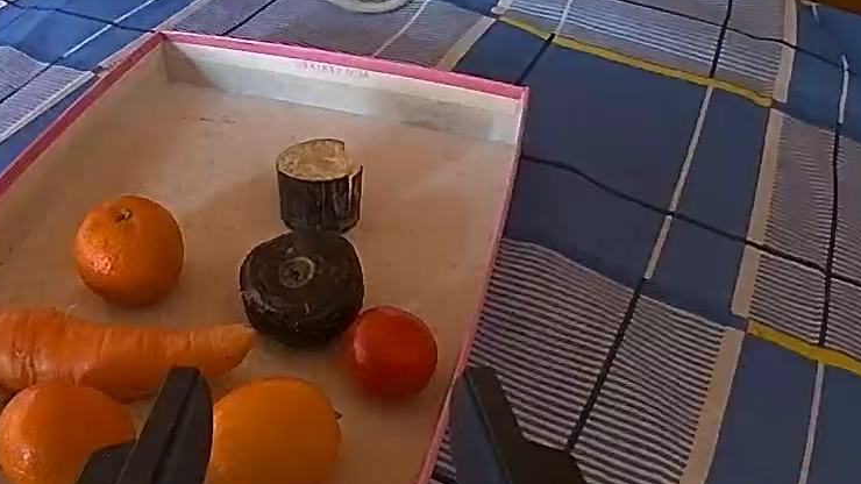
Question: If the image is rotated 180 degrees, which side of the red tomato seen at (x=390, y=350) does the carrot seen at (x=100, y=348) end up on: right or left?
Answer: right

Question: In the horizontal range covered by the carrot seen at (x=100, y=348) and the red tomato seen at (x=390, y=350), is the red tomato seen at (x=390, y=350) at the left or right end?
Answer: right

